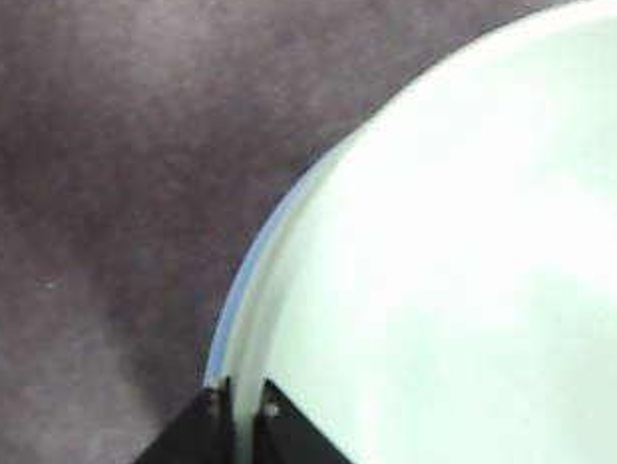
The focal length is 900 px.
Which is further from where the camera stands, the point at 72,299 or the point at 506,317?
the point at 72,299

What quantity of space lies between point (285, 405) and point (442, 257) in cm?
5.5

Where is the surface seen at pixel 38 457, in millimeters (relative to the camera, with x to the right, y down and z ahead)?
(-59, 49, 194)

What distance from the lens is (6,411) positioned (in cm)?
19.3

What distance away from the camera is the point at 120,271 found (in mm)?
207

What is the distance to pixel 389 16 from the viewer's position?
0.24 m

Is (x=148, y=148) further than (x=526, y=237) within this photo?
Yes

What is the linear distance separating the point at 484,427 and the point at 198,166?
9.2cm

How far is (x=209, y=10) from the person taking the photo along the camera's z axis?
0.23 m

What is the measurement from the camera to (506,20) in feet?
0.83

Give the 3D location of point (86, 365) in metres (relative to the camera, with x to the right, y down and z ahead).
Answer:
(-0.050, 0.030, 0.200)

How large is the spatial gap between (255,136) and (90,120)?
41 mm

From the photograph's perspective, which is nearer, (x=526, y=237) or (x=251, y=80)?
(x=526, y=237)

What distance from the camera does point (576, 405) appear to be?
6.81 inches

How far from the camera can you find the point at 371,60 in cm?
23.7

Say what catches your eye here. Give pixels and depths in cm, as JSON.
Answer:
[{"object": "top green bowl", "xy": [546, 327], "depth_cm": 17.2}]

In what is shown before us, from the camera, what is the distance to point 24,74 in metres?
0.21
